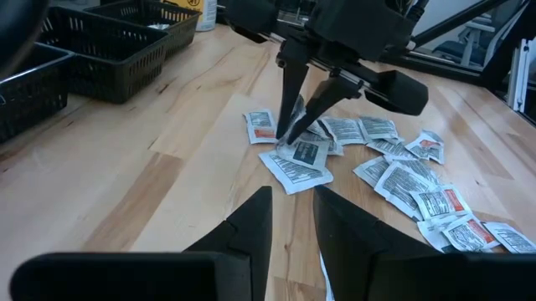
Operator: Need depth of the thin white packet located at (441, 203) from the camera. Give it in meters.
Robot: roughly 0.245 m
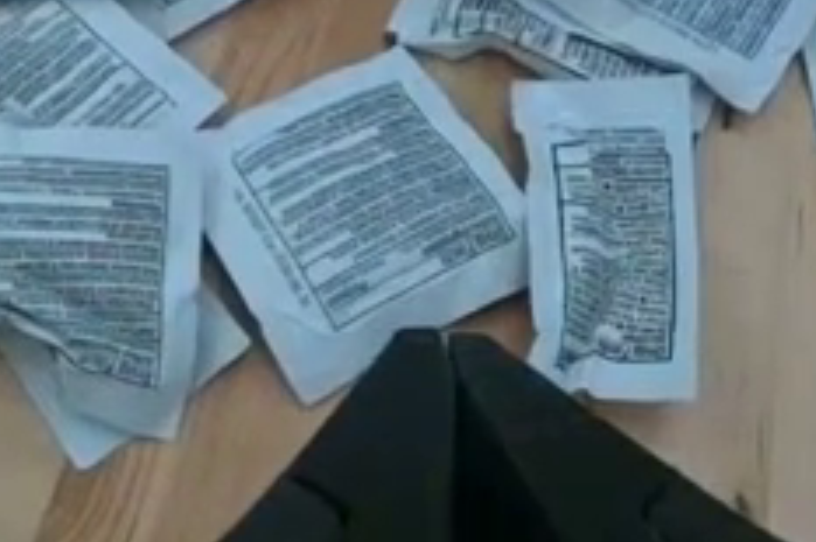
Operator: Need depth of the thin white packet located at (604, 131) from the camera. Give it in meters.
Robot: roughly 0.198 m
